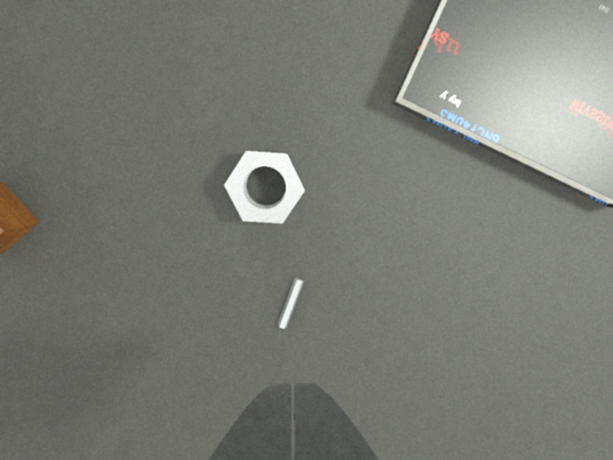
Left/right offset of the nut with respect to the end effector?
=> That's 1.9 centimetres left.
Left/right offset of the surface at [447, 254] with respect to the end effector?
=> That's 9.9 centimetres right.
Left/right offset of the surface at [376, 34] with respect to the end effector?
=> That's 4.9 centimetres right.
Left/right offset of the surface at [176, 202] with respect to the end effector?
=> That's 7.0 centimetres left.
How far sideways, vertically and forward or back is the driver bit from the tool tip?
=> 0.1 centimetres left, 0.3 centimetres up and 9.8 centimetres forward.
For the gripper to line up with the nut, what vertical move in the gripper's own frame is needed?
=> Target offset 6.3 centimetres up.
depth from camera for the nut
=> The nut sits about 23.5 centimetres away.
